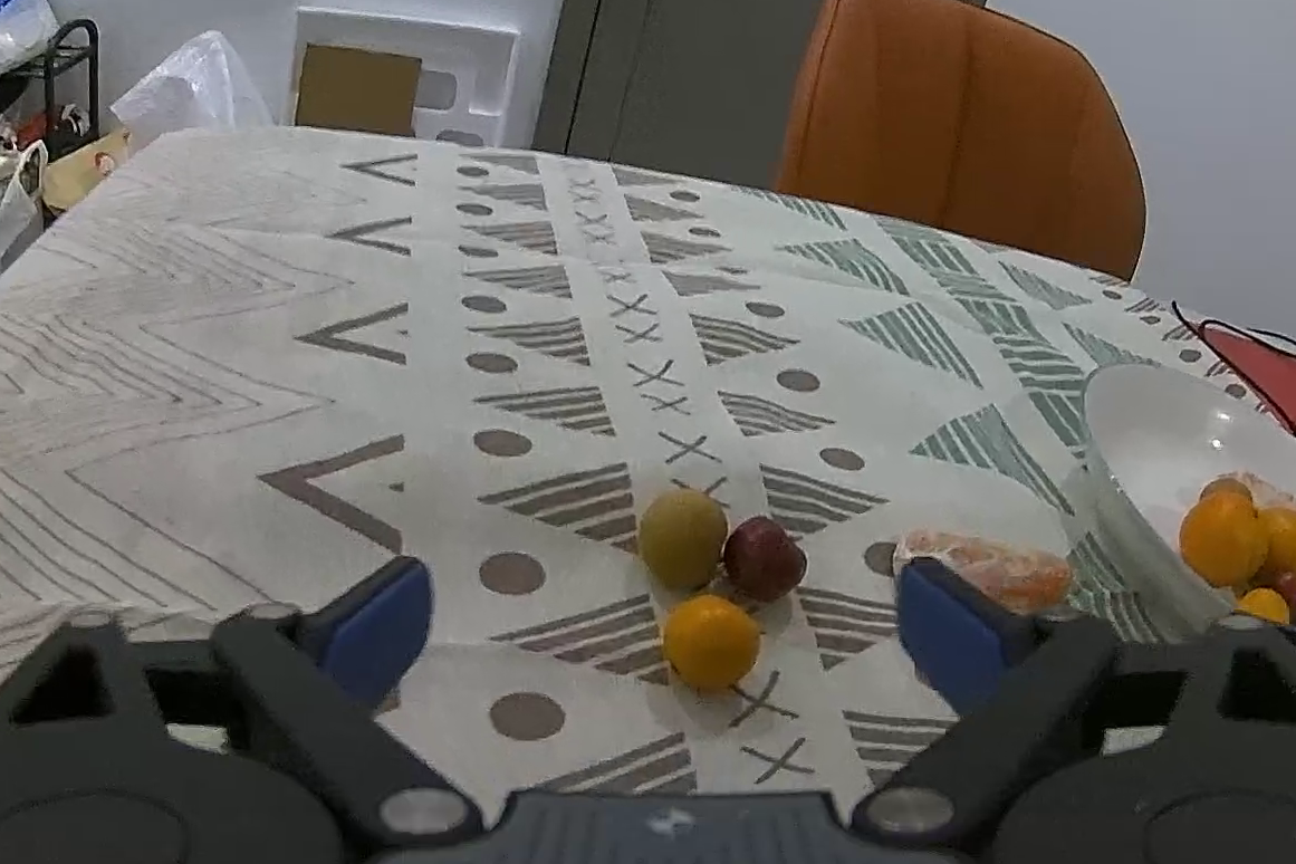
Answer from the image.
Wider than 5 cm? I mean the yellow-green round fruit @ (680, 525).

no

The white ceramic bowl @ (1164, 429) from the dark red round fruit @ (761, 560), distance?

25.5 cm

How wide does the hand have to open to take the dark red round fruit @ (761, 560)?

2.2 cm

When you look at this picture and think about how far things are from the camera, which would you say is nearer, the small round orange-yellow fruit @ (711, 636) or the small orange @ (1294, 545)?

the small round orange-yellow fruit

Tell me how far it is between the small round orange-yellow fruit @ (711, 636) and the small orange @ (1294, 545).

27.3 cm

If you measured from the camera, would the yellow-green round fruit @ (680, 525) or the white ceramic bowl be closer?

the yellow-green round fruit

